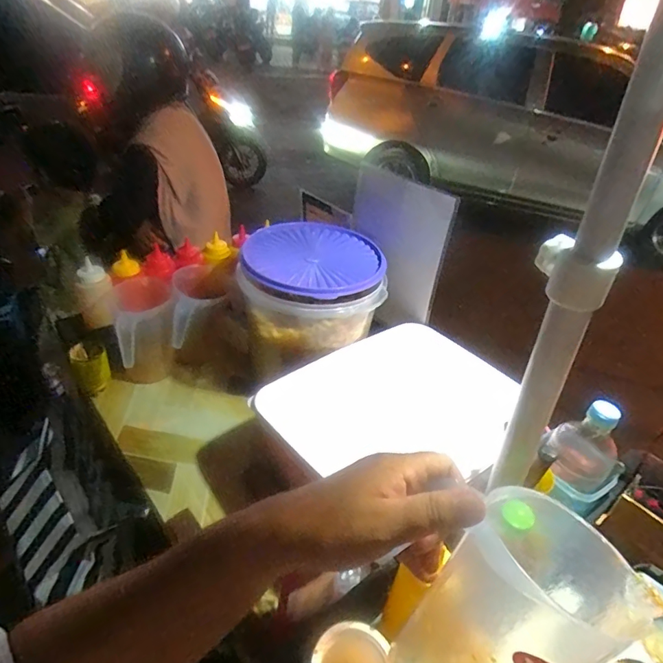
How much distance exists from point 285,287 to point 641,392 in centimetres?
210.1

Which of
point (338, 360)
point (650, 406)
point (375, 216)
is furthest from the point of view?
point (650, 406)

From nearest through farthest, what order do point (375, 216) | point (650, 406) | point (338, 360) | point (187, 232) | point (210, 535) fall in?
1. point (210, 535)
2. point (338, 360)
3. point (375, 216)
4. point (187, 232)
5. point (650, 406)

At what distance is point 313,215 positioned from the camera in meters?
0.939

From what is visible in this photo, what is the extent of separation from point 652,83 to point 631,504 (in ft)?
1.545

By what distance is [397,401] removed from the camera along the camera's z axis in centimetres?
77.2

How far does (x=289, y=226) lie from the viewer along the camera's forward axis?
0.877 meters

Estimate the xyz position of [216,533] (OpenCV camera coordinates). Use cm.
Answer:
(-7.4, 13.1, 30.4)

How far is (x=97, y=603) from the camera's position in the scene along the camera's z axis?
1.032 ft

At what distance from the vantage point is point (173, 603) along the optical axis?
291mm

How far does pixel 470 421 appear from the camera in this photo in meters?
0.768

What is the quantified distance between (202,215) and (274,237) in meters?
0.436

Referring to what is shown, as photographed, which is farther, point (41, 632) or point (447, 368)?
point (447, 368)

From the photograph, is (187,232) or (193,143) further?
(187,232)

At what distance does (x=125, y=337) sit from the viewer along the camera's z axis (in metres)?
0.746

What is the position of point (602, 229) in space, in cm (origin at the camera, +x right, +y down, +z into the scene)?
(18.7, -7.0, 32.4)

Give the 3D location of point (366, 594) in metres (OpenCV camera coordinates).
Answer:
(0.037, 0.276, 0.493)

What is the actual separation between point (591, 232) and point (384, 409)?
19.14 inches

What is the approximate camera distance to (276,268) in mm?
784

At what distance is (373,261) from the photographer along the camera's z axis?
0.815 metres

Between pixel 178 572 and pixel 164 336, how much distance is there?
0.557 metres

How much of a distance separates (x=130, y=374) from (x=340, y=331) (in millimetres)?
396

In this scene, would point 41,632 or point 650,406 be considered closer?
point 41,632
